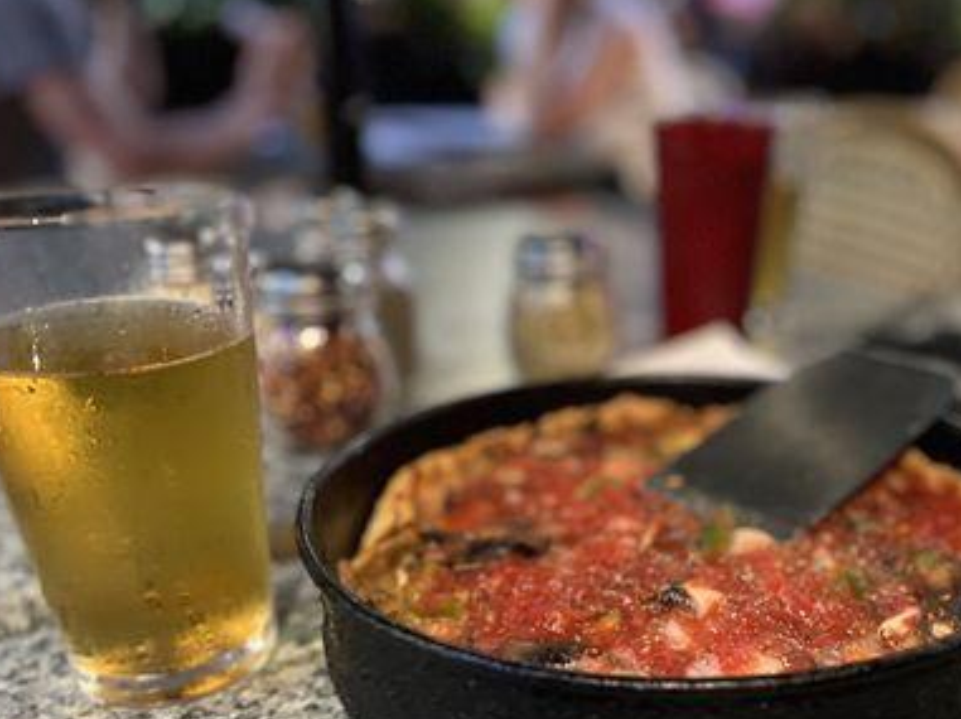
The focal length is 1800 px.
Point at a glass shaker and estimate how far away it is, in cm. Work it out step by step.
Position in the image: (377, 268)
Endpoints: (344, 190), (409, 379)
Size in the image = √((409 - 344)² + (379 - 190)²) = 200 px
True size ≈ 10.0 cm
Depth = focal length · true size / size in the image = 1800 · 10.0 / 200 = 90.0 cm
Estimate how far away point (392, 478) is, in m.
0.721
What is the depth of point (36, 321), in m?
0.626
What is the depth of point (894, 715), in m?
0.569
